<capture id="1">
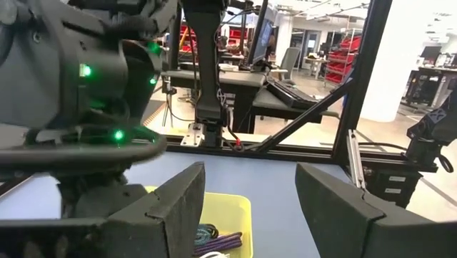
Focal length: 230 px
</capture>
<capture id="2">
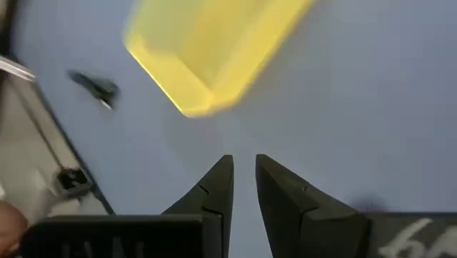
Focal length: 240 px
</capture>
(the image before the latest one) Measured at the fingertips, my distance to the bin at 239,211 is 28.9 centimeters.
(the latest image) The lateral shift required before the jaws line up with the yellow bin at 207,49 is 3.3 centimeters to the left.
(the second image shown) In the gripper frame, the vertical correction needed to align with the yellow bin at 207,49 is 4.5 centimeters up.
